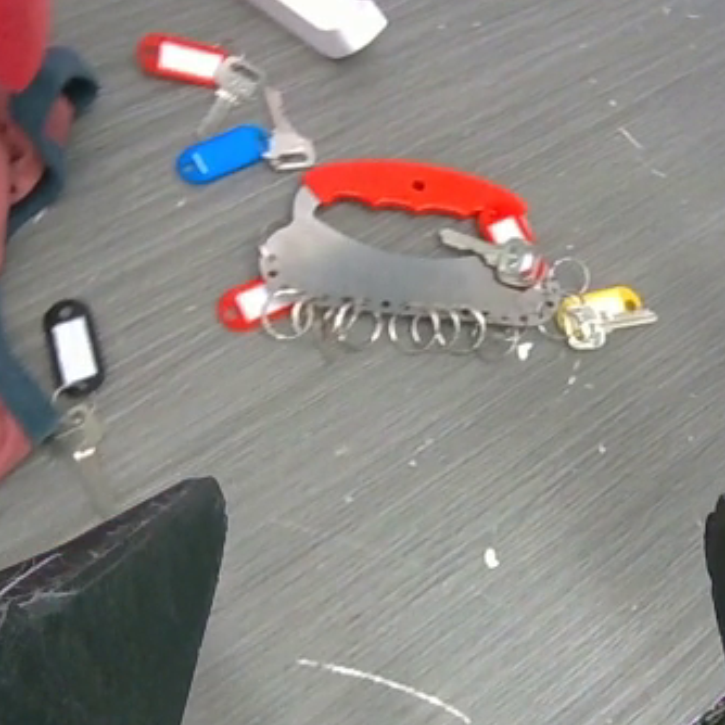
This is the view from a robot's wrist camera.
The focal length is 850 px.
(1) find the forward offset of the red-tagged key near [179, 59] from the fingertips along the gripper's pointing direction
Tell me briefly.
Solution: Estimated 32.7 cm.
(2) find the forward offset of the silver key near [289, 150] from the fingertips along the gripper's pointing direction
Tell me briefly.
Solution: Estimated 29.4 cm.
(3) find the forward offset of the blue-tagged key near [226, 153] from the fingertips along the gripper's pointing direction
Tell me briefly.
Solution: Estimated 28.3 cm.
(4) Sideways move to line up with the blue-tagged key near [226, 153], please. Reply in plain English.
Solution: 12.3 cm to the left to line up with the blue-tagged key near [226, 153].
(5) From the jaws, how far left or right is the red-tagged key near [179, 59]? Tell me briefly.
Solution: Looks like 15.0 cm to the left.
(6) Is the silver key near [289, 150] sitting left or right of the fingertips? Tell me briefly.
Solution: The answer is left.
